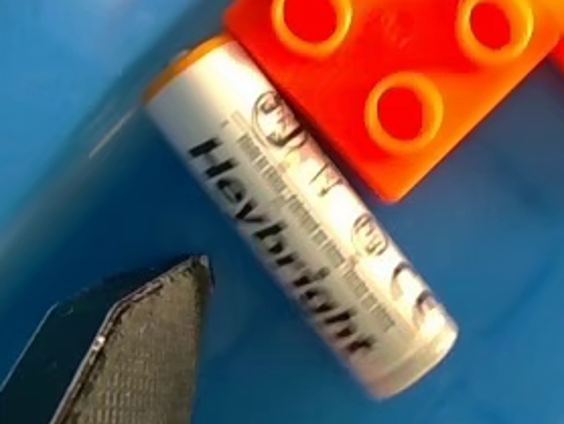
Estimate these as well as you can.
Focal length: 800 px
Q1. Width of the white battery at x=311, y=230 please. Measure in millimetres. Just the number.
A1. 13

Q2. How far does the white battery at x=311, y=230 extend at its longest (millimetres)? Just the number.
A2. 46

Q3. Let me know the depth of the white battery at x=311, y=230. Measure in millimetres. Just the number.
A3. 93

